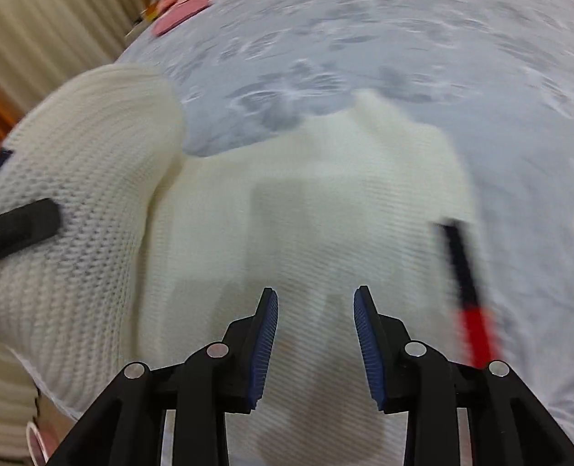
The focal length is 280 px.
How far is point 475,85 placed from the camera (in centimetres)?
21.5

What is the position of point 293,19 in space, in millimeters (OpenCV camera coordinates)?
(1, -393, 416)

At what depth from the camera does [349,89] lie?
27.0 centimetres

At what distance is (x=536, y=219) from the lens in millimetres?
148

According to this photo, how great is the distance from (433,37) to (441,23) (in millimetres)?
53

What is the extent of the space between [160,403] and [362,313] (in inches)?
3.06

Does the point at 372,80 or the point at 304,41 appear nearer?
the point at 372,80

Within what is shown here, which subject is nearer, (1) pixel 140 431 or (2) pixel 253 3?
(1) pixel 140 431

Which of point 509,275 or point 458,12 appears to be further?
point 458,12

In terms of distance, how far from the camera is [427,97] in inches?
9.02

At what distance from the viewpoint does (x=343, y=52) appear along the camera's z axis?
0.309 meters

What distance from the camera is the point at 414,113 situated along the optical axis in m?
0.227

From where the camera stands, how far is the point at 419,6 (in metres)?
0.320

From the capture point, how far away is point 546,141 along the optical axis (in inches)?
6.40

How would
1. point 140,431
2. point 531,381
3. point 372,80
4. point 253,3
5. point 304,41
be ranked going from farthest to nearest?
point 253,3
point 304,41
point 372,80
point 531,381
point 140,431

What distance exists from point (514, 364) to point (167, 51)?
90.2cm

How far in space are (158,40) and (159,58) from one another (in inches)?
10.53

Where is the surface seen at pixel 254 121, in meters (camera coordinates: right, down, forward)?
(-0.038, -0.124, 0.299)

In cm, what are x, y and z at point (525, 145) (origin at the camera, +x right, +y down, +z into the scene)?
(20.3, -7.6, 17.1)

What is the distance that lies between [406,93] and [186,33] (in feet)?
2.436

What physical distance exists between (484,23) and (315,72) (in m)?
0.286

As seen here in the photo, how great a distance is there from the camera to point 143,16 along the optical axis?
1498mm

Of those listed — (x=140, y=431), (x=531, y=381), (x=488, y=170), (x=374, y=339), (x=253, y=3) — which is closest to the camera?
(x=140, y=431)
